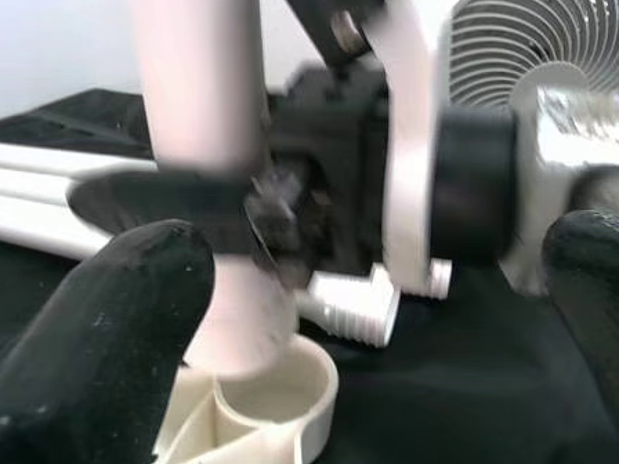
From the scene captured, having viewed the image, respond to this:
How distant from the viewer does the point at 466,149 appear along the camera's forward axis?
139 millimetres

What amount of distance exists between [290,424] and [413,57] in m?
0.166

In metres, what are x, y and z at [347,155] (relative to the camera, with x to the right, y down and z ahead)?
(0.010, -0.019, 0.140)

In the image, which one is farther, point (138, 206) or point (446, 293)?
point (446, 293)

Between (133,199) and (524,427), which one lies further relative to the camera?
(524,427)

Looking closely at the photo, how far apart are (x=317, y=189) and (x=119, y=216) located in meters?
0.057

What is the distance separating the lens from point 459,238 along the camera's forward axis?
145mm

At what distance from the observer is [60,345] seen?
6.3cm

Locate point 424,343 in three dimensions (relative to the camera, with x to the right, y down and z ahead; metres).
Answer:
(0.068, 0.065, 0.332)

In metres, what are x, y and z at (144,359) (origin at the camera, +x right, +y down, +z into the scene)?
(-0.020, 0.016, 0.071)

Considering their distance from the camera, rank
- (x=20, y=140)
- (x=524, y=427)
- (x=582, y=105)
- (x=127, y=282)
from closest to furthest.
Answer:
(x=127, y=282), (x=582, y=105), (x=524, y=427), (x=20, y=140)

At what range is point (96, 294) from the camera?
70mm

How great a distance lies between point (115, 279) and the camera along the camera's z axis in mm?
73

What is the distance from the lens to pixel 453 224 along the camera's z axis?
0.467ft

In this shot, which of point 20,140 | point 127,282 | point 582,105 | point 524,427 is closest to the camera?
point 127,282

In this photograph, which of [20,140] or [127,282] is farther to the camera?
[20,140]

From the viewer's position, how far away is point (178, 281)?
0.272ft

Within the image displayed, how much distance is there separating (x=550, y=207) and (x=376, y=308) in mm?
193

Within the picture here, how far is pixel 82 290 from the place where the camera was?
7.1 cm

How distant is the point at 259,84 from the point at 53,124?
0.540 meters

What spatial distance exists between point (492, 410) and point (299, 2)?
0.237 metres

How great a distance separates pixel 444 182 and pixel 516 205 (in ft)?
0.062

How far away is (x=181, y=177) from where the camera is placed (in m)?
0.154
